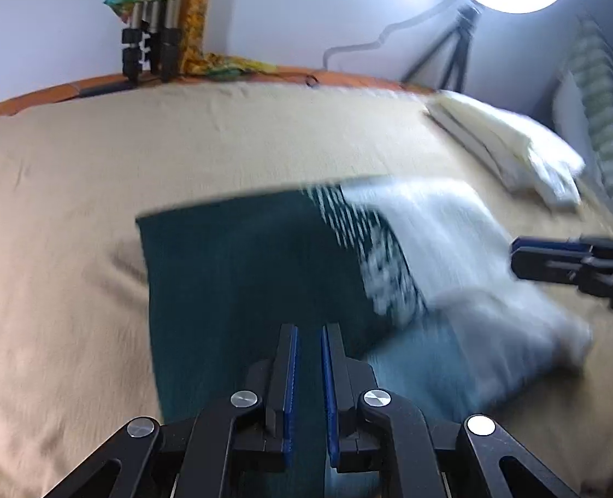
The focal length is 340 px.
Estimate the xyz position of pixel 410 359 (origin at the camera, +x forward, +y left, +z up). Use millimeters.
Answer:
(146, -49, -52)

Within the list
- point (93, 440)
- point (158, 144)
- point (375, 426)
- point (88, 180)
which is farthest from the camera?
point (158, 144)

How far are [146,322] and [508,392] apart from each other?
20.2cm

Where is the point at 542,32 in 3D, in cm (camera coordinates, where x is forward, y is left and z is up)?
(51.1, -55.3, 50.5)

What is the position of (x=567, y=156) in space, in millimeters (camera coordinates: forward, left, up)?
(397, -414, 146)

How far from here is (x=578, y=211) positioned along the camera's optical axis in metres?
0.379

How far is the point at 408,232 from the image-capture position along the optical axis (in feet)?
0.629

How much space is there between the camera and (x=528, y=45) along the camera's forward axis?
53.7 cm

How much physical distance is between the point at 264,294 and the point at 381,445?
0.091 metres

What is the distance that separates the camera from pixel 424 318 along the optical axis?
161mm

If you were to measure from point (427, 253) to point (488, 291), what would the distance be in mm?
47

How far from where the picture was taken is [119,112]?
27.8cm

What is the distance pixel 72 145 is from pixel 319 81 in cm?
32.9

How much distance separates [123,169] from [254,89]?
0.200 m

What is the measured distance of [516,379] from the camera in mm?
152

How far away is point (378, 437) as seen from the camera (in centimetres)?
6.7

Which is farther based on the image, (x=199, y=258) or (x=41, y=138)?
(x=41, y=138)

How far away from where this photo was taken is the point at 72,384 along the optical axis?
0.414 ft

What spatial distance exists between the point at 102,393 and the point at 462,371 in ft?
0.579

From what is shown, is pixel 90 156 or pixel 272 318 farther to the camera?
pixel 90 156

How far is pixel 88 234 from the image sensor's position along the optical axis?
0.184m

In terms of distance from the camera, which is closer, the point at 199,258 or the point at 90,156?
the point at 199,258

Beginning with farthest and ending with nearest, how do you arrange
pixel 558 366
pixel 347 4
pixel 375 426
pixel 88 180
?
pixel 347 4 > pixel 88 180 > pixel 558 366 > pixel 375 426
